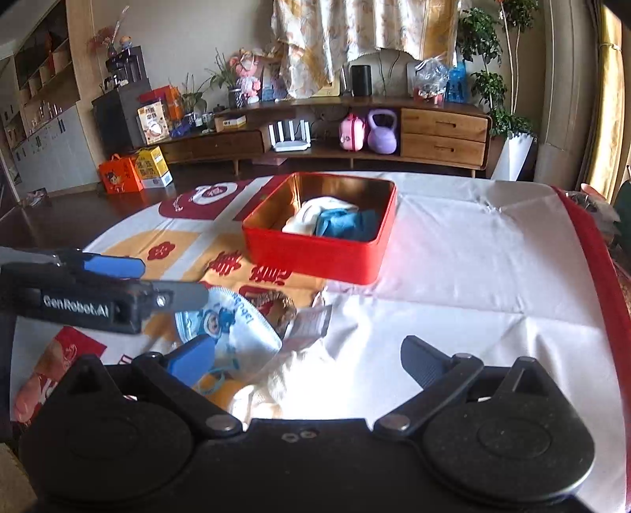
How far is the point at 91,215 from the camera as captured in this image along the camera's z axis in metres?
1.921

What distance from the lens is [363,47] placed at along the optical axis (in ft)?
4.455

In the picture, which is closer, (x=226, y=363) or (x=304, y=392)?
(x=304, y=392)

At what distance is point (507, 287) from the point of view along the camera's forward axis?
32.6 centimetres

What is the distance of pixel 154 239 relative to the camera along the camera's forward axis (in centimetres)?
50.7

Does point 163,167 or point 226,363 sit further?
point 163,167

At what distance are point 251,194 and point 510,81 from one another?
65.79 inches

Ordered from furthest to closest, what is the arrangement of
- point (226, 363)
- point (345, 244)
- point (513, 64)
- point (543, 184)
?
point (513, 64) > point (543, 184) > point (345, 244) > point (226, 363)

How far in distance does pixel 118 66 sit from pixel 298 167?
1.933 meters

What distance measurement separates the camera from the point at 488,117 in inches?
47.96

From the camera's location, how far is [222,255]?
0.441 metres

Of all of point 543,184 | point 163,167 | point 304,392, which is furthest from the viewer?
point 163,167

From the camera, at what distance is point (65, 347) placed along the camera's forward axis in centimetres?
31.4

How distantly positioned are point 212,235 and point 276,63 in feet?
5.663

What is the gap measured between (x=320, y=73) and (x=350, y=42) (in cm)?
29.1

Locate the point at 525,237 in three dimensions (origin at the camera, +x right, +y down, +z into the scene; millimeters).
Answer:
(361, -53, 393)

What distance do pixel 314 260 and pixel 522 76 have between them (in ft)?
5.894

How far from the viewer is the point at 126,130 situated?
1.872 m

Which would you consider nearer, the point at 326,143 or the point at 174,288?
the point at 174,288

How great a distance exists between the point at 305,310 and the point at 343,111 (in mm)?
1822

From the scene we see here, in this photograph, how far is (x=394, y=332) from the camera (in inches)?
11.78

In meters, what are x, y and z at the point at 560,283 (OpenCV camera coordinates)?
(0.357, 0.021, 0.304)

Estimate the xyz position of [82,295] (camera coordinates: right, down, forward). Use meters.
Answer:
(-0.101, 0.012, 0.101)
